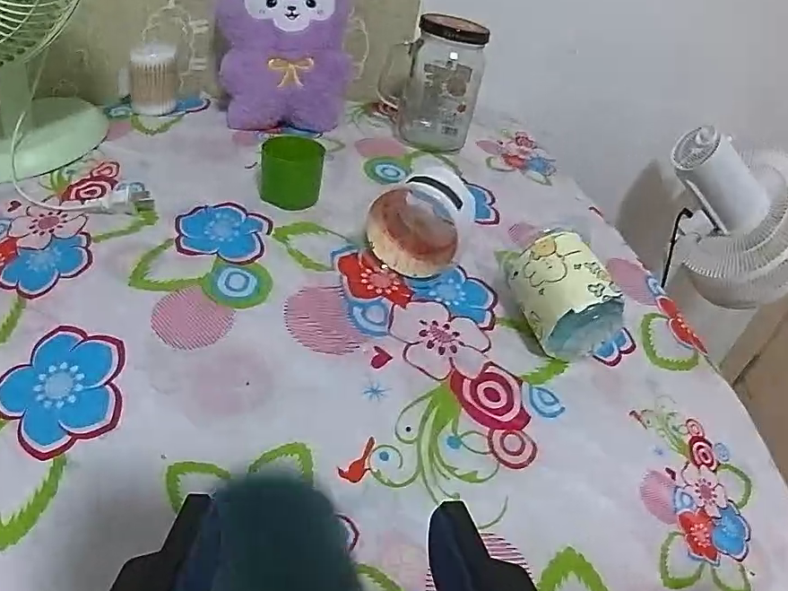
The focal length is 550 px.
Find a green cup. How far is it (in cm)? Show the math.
Pixel: (289, 180)
Endpoints: (259, 167), (321, 176)
Apparent span = sqrt((321 - 259)^2 + (176 - 167)^2) = 63 px
True span: about 5.1 cm
Depth = focal length * true span / apparent span = 550 * 5.1 / 63 = 44.5 cm
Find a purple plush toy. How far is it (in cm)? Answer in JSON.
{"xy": [283, 6], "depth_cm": 46.2}
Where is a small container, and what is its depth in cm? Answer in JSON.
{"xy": [573, 306], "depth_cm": 31.6}
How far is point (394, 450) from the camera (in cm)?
29.7
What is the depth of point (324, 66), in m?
0.501
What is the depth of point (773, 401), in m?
1.017
